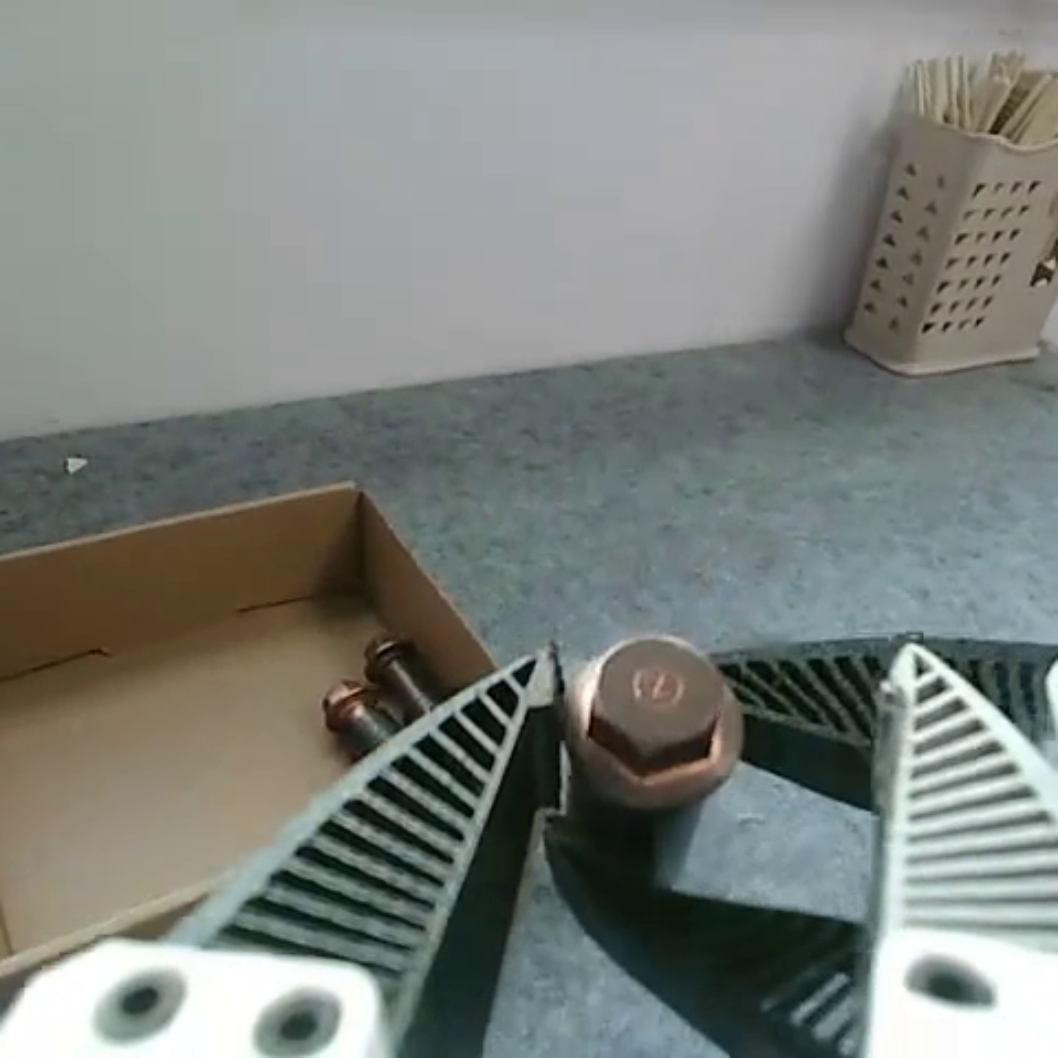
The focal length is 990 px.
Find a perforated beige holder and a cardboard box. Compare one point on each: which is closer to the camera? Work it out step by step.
Perforated beige holder: at (981, 225), depth: about 63.4 cm
Cardboard box: at (120, 684), depth: about 35.4 cm
Comparison: 35.4 < 63.4
Closer to the camera: cardboard box
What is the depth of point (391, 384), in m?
0.554
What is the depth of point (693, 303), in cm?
63.3
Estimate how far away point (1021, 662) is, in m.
0.137
